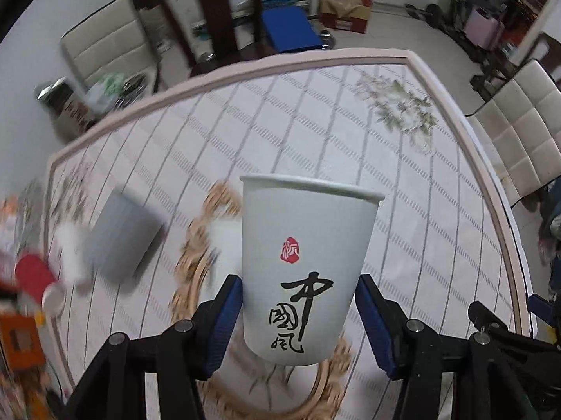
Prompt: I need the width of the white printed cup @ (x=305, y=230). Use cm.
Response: That'd be about 5.4 cm.

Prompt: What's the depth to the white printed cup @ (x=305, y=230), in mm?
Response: It's 92 mm away.

